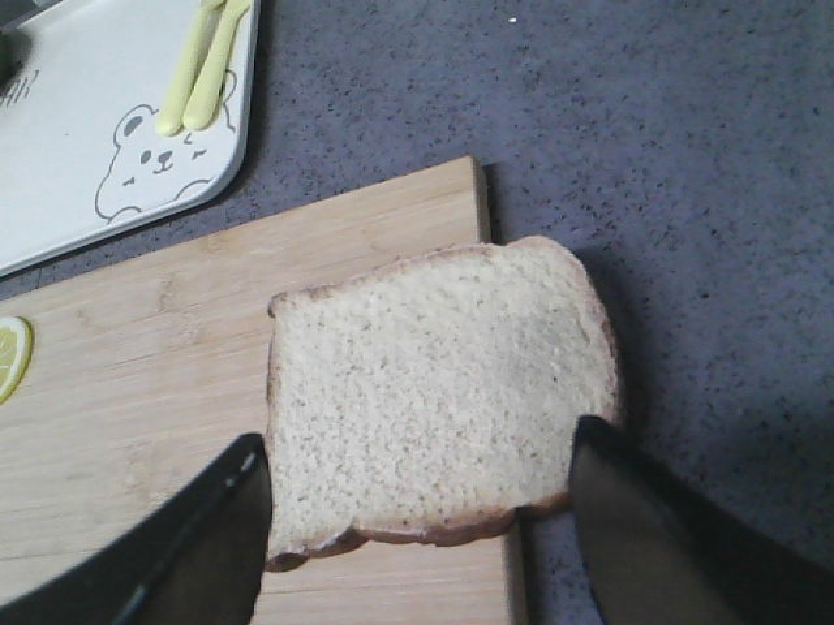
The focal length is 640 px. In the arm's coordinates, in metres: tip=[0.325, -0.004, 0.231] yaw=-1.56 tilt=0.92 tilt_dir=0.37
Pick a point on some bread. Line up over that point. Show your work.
Bread: at (435, 378)
Spot straight below the gripper: (593, 547)
Offset right in the image: about -0.040 m
Offset up in the image: about 0.057 m
Image right, in the arm's axes = (cos(yaw), sin(yaw)) = (cos(-1.56), sin(-1.56)) = (0.011, -1.000)
Image up, in the arm's axes = (-sin(yaw), cos(yaw)) = (1.000, 0.011)
Move = offset right * image right + offset up * image up = -0.040 * (0.011, -1.000) + 0.057 * (1.000, 0.011) = (0.057, 0.041) m
Goal = tip + move = (0.325, -0.004) + (0.057, 0.041) = (0.382, 0.037) m
Distance to move = sqrt(0.057^2 + 0.041^2) = 0.070 m
Lined up before moving (within 0.02 m)? 0.070 >= 0.02, so no
